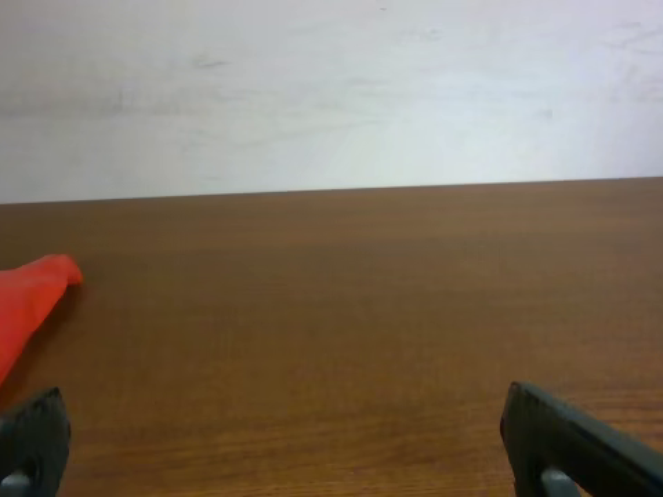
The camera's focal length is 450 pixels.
Query: In this picture, how far from the camera is the spot at pixel (297, 90)? (in cm) Just the number.
Result: 56.7
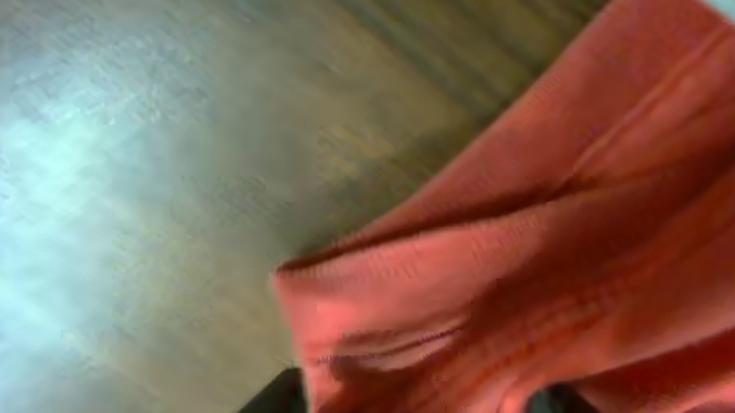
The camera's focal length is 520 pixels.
Query: In this picture, how far from the camera is the spot at pixel (221, 189)? (in cm) Just the number.
Result: 10.9
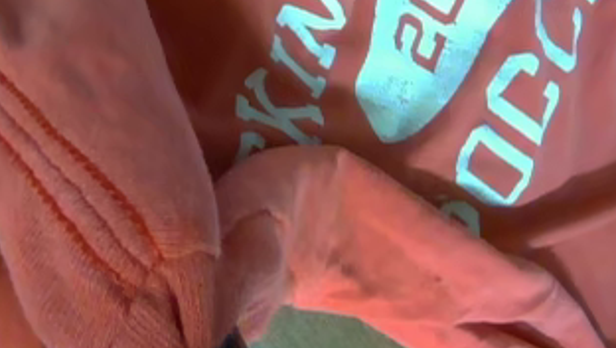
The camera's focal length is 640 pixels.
Query: In this picture, how far from the camera is the spot at pixel (411, 109)? (in cm) Just the number.
Result: 25.5
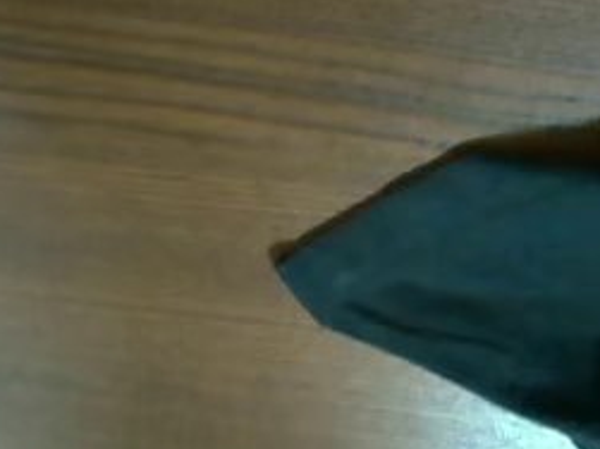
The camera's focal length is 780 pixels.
Query: In this picture, how far from the camera is the spot at pixel (359, 99)? (in cm) Just the number.
Result: 25.5
